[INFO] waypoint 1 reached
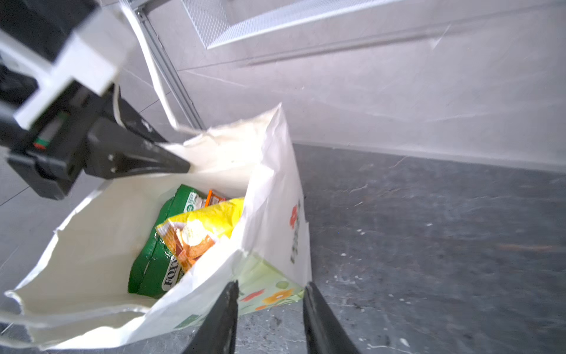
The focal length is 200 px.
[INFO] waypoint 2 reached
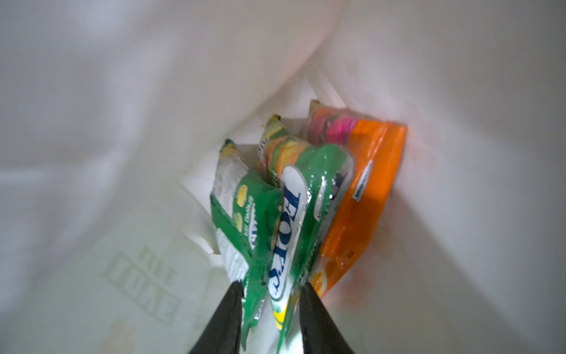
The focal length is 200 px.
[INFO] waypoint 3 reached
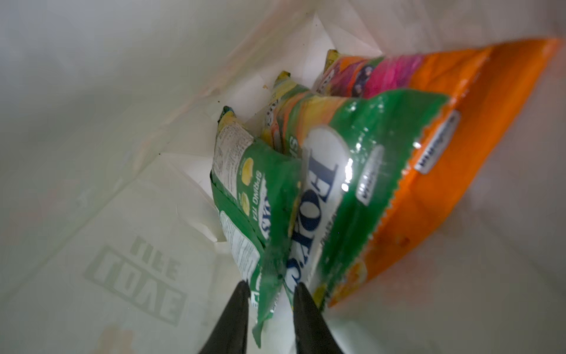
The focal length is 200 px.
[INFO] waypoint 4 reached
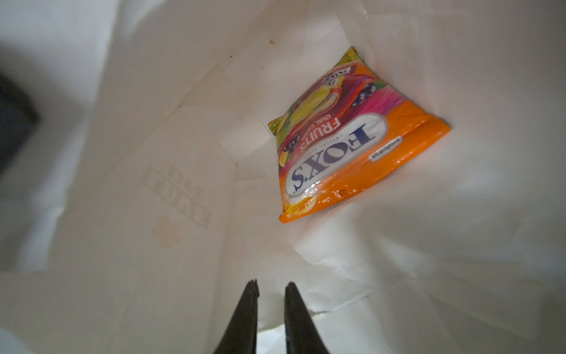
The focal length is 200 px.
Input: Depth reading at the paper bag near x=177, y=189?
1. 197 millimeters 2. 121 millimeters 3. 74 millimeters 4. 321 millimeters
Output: 1.
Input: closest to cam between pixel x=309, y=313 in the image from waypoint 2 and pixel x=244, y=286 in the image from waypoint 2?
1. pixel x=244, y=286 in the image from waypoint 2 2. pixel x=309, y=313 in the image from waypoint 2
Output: 2.
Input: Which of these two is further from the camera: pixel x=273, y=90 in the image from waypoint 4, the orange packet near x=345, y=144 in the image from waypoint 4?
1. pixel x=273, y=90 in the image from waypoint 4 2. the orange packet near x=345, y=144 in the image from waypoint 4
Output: 1.
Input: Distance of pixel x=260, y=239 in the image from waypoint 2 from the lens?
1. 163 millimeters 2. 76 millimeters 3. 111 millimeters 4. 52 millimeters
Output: 3.
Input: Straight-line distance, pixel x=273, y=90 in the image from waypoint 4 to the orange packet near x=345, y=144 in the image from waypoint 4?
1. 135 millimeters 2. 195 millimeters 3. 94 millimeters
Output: 1.
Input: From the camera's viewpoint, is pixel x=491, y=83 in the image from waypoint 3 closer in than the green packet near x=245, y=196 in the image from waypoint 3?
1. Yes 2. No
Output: 1.
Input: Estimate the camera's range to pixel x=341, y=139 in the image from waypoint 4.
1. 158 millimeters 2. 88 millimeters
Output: 1.
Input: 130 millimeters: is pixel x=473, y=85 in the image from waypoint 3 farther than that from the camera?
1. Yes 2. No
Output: 2.
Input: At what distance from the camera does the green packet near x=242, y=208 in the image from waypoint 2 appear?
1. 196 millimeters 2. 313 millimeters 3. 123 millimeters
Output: 3.
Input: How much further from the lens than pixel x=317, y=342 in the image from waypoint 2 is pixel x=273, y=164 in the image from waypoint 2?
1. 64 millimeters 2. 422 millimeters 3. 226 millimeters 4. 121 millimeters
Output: 1.
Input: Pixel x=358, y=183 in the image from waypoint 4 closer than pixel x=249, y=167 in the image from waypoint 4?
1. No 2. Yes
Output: 2.
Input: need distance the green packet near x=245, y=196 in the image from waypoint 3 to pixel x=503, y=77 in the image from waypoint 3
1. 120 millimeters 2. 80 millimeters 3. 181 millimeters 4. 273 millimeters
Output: 1.
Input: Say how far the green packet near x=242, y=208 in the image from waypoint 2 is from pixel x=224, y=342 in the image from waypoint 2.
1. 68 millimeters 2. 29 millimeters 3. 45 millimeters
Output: 1.
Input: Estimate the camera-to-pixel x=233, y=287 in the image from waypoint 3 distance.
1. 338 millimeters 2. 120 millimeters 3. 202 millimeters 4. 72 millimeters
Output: 3.
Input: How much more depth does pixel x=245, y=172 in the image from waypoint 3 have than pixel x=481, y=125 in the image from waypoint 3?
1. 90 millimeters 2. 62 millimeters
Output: 2.
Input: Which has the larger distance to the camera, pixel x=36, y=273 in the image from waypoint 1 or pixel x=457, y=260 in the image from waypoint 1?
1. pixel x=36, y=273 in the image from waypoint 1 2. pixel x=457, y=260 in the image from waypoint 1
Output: 2.
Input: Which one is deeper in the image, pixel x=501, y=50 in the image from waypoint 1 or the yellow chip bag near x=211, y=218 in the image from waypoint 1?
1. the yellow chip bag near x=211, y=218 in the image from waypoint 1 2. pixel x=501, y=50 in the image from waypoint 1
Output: 2.
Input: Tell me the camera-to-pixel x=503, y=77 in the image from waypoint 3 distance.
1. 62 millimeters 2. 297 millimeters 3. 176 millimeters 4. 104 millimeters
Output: 1.
